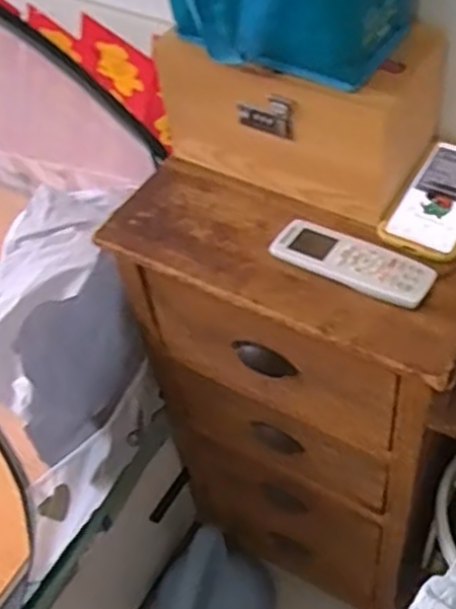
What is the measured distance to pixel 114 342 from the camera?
94.6 centimetres

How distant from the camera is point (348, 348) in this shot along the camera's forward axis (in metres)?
0.661

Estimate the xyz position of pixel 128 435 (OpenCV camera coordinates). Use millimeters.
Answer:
(-123, 164, 938)

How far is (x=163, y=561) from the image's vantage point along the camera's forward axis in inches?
49.38

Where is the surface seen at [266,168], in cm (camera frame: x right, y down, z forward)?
(4.3, -14.9, 78.2)

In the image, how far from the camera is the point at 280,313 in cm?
69.5

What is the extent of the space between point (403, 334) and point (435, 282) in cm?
7.4

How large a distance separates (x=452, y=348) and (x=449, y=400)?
72 millimetres

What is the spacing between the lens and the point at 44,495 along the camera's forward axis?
909mm

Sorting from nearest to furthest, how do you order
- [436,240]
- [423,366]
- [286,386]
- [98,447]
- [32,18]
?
1. [423,366]
2. [436,240]
3. [286,386]
4. [98,447]
5. [32,18]

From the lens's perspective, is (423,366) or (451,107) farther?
(451,107)

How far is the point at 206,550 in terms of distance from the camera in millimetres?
1178

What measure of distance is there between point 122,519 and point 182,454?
0.134m

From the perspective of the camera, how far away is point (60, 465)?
0.905 meters

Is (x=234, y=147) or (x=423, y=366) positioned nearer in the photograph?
(x=423, y=366)

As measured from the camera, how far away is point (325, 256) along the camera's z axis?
69.7 cm

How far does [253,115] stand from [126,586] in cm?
82.6

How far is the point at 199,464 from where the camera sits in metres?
1.204

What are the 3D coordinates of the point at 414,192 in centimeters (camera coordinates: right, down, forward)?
(19.8, -11.9, 75.1)

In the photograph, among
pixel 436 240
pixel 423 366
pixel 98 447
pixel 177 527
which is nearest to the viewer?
pixel 423 366

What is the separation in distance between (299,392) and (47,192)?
53.6 cm

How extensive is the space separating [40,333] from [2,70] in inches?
20.15

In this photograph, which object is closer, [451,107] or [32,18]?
[451,107]
